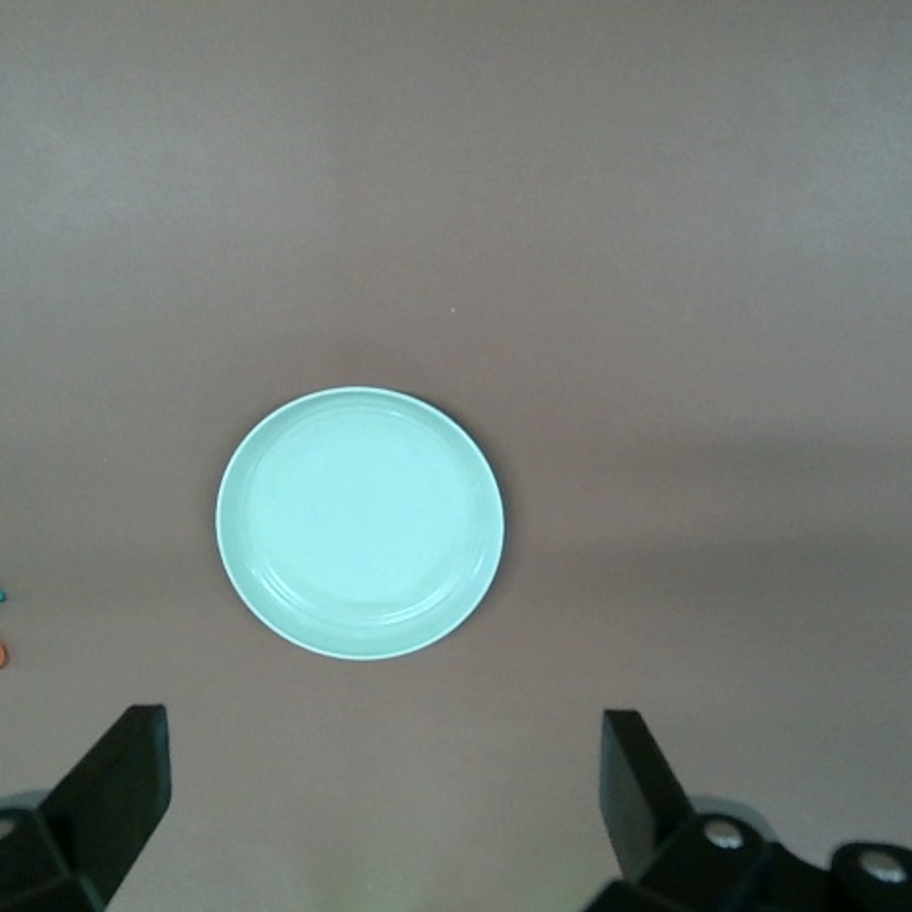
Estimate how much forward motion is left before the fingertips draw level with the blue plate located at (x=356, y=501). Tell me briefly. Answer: 36.4 cm ahead.
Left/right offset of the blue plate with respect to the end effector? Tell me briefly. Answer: Just about 4.5 cm left.
